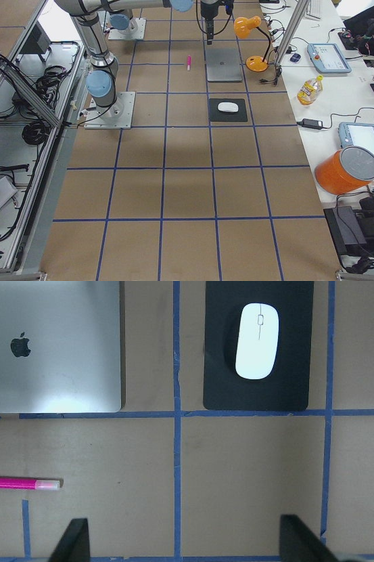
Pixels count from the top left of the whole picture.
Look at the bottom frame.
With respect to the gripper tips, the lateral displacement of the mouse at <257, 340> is 13.3 cm to the right.
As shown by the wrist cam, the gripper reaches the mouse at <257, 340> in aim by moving up.
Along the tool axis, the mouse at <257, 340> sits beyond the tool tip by 32.3 cm.
